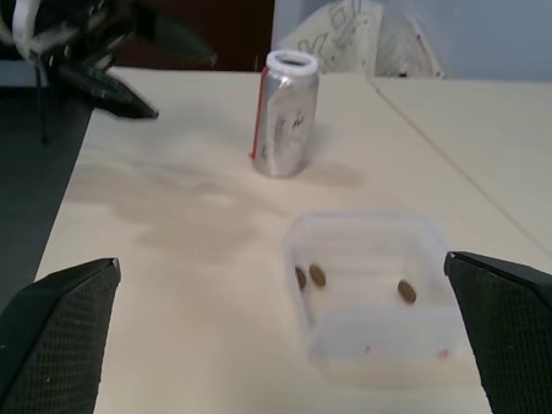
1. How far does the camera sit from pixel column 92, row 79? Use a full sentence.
Pixel column 92, row 79 appears at a camera distance of 313 millimeters.
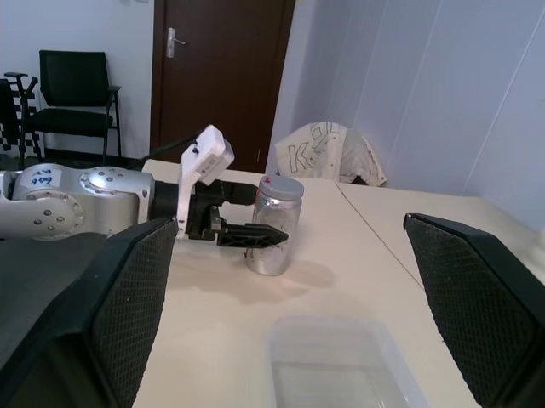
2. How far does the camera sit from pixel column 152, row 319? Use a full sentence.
Pixel column 152, row 319 appears at a camera distance of 79 millimeters.
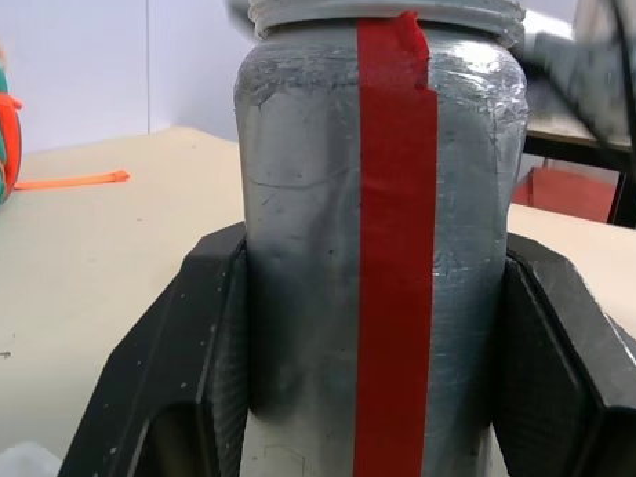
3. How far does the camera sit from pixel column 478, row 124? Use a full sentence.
Pixel column 478, row 124 appears at a camera distance of 69 millimeters.
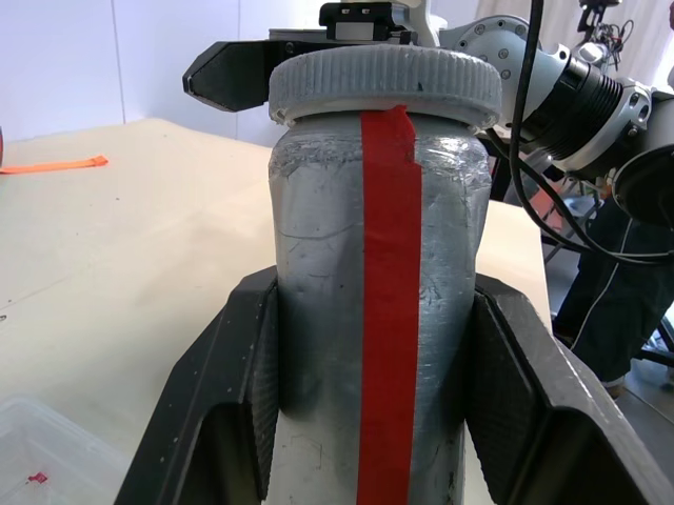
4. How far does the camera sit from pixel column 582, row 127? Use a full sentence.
Pixel column 582, row 127 appears at a camera distance of 245 millimeters.
